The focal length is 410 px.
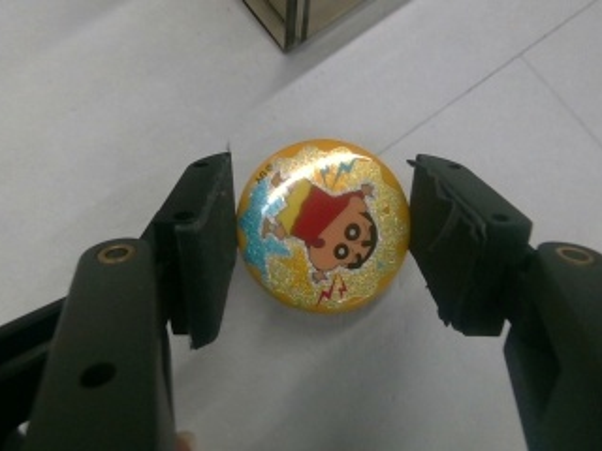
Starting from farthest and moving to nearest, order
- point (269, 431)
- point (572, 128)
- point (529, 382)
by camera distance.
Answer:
point (572, 128) → point (269, 431) → point (529, 382)

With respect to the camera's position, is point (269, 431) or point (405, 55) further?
point (405, 55)

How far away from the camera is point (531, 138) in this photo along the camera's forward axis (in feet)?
0.424

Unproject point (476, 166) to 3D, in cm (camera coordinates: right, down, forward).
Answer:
(5.4, -1.8, 12.7)

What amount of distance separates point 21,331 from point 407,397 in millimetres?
94

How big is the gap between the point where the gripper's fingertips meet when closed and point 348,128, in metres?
0.034

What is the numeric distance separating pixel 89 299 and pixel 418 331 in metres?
0.088

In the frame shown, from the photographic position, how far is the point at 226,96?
0.417 ft

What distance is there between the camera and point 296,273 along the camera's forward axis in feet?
0.307

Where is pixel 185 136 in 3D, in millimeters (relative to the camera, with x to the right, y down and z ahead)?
(-35, -27, 124)

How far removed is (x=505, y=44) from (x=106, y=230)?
0.457 feet

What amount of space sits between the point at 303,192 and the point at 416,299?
0.051 m

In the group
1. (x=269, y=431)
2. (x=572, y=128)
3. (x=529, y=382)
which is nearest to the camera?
(x=529, y=382)

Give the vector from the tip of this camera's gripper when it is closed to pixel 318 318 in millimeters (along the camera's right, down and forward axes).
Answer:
(2, 31, 9)

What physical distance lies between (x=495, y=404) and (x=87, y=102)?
15.0 centimetres

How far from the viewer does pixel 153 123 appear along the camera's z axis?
12.4 cm

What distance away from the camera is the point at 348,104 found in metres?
0.128

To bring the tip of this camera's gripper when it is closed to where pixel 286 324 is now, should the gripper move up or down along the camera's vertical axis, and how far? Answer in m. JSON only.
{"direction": "down", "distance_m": 0.033}

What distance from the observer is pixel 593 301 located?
64 millimetres

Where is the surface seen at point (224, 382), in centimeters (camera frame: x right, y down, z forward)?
(-2.1, 4.3, 11.2)

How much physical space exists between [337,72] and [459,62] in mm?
40

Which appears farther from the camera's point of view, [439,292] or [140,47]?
[140,47]

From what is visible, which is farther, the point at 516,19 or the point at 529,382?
the point at 516,19

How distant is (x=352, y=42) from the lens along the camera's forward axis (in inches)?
5.20

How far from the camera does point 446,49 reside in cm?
13.3

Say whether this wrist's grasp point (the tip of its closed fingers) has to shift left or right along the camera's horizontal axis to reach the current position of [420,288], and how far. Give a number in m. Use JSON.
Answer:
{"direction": "right", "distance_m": 0.031}

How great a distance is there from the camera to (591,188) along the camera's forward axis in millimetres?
127
